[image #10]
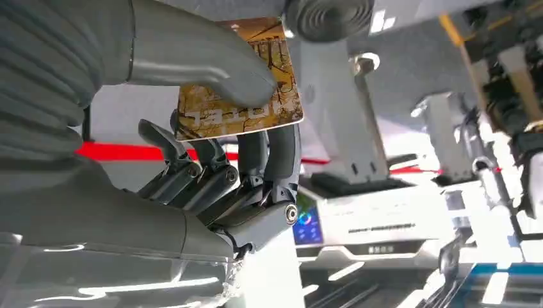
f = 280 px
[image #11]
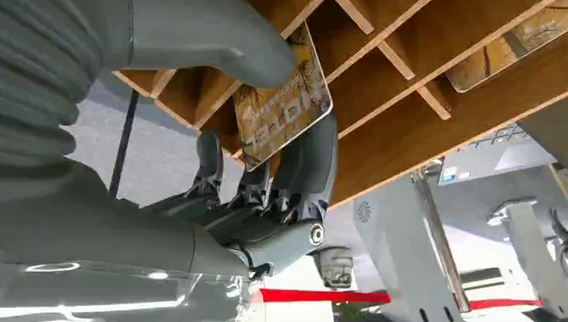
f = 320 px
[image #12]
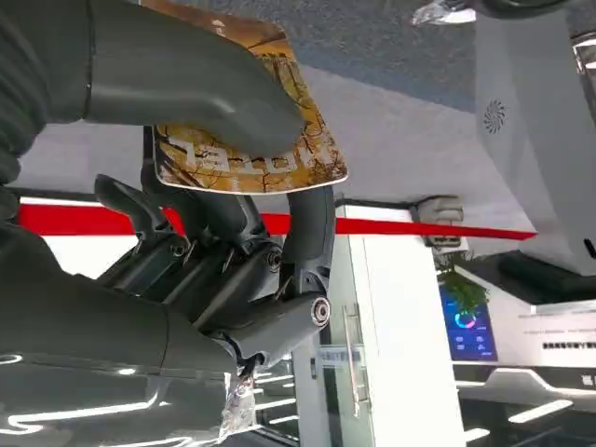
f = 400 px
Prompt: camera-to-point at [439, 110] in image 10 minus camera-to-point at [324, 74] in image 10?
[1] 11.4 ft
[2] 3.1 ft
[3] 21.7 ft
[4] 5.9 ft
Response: [4] 5.9 ft

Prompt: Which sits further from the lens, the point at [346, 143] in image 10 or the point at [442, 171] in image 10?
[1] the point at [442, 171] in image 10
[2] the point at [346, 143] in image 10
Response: [1] the point at [442, 171] in image 10

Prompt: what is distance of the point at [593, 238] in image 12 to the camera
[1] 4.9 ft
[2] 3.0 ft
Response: [2] 3.0 ft

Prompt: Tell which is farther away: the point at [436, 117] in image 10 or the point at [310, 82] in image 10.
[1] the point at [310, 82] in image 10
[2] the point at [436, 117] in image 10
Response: [2] the point at [436, 117] in image 10

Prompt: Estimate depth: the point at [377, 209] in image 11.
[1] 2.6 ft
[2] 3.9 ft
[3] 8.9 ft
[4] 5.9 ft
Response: [2] 3.9 ft

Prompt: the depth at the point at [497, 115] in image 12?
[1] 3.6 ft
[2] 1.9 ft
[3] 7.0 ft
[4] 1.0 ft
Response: [1] 3.6 ft

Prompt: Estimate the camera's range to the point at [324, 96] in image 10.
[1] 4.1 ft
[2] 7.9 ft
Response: [1] 4.1 ft

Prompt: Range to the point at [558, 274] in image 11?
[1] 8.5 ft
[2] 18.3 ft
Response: [1] 8.5 ft

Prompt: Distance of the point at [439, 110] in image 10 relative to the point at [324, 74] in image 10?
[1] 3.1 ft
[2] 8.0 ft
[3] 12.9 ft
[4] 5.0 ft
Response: [2] 8.0 ft

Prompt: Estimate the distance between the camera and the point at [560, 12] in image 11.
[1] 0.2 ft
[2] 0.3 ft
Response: [2] 0.3 ft

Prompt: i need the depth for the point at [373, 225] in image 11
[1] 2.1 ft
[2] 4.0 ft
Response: [2] 4.0 ft

